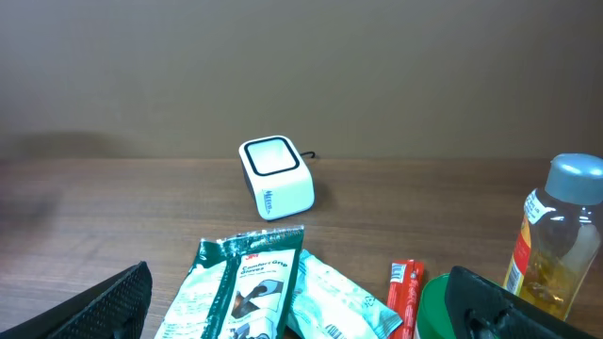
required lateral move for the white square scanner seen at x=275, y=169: left
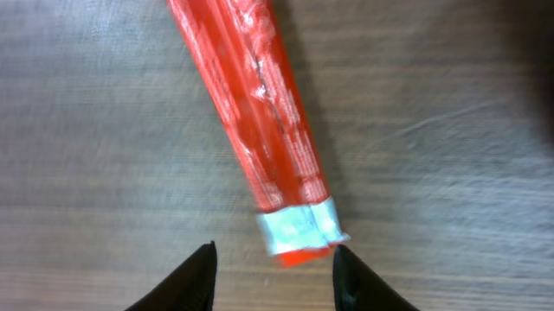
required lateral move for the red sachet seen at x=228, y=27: left
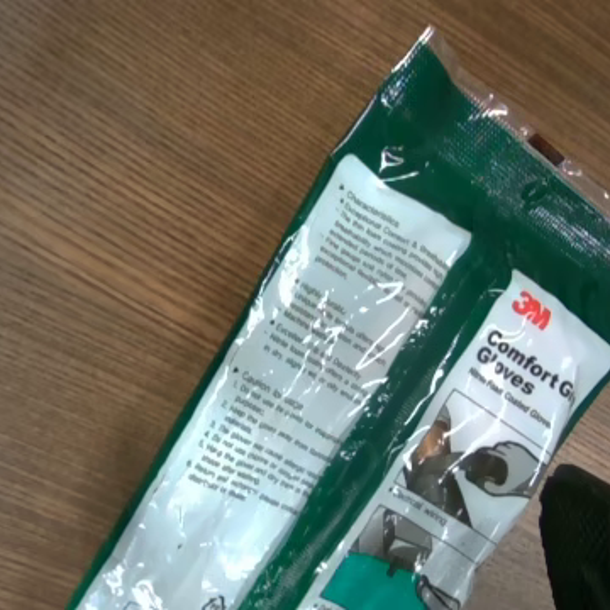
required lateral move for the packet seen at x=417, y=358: right
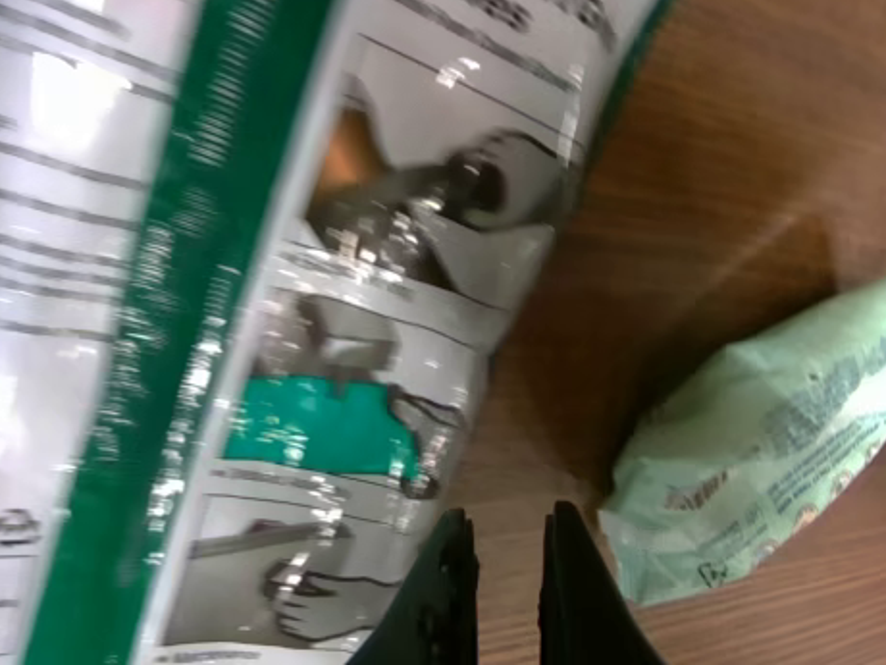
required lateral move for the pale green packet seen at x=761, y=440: right
